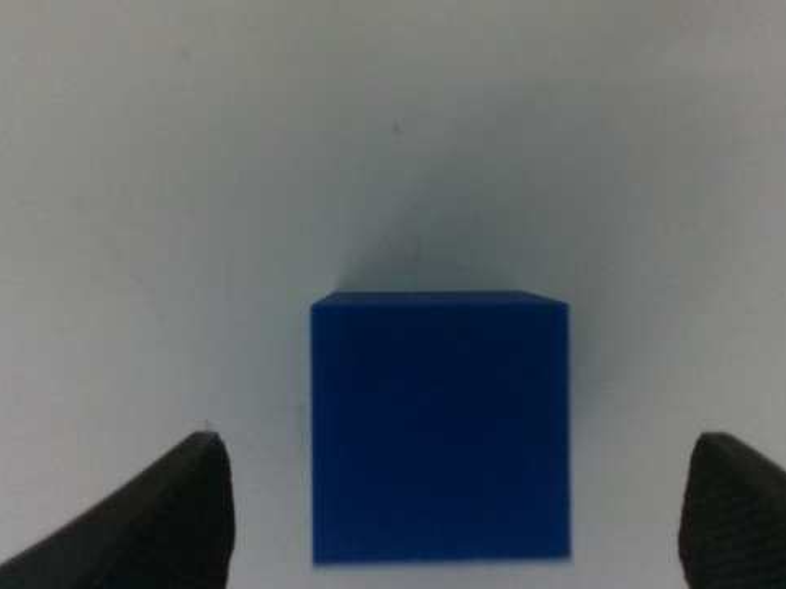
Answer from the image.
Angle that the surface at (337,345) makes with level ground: 11°
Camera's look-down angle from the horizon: 87°
